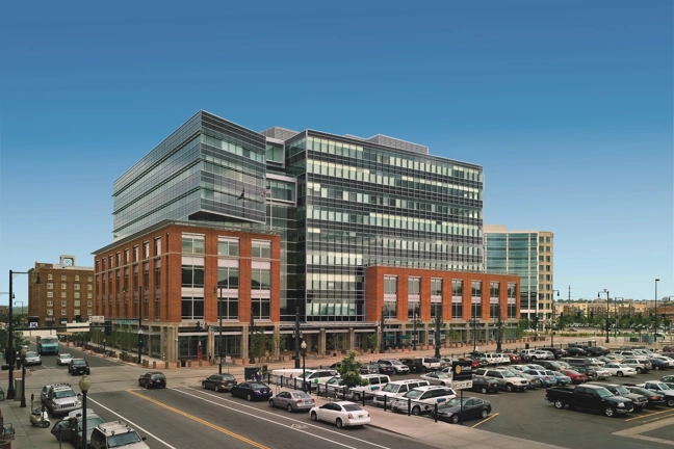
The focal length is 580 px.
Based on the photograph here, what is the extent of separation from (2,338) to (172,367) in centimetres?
2948

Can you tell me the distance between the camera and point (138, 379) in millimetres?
50531

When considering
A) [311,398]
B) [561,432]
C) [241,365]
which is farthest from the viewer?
[241,365]

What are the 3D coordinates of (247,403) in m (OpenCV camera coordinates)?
(-6.16, 12.28, 39.75)

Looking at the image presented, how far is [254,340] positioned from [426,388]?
3727 cm

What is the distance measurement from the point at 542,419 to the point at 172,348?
153ft

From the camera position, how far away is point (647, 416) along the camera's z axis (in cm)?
3512

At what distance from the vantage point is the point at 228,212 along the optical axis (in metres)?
79.2

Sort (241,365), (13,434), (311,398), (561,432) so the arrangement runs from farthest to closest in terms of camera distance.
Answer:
1. (241,365)
2. (311,398)
3. (561,432)
4. (13,434)

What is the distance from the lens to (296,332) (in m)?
57.5

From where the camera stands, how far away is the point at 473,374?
4775cm

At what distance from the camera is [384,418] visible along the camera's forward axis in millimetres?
33812

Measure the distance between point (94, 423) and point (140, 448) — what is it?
22.1ft

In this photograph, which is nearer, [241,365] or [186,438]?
[186,438]

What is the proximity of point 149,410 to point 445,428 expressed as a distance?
18.7m

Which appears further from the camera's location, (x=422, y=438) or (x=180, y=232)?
(x=180, y=232)

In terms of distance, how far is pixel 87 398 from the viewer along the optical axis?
42.1 metres

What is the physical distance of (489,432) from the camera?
30078 mm

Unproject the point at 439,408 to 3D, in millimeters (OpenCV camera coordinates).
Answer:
(6015, 10839, 34094)

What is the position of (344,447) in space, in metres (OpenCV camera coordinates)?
(0.36, 10.29, 26.78)

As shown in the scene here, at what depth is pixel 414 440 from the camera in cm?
2861

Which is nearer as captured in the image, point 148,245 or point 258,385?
point 258,385

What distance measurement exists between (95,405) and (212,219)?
42092mm
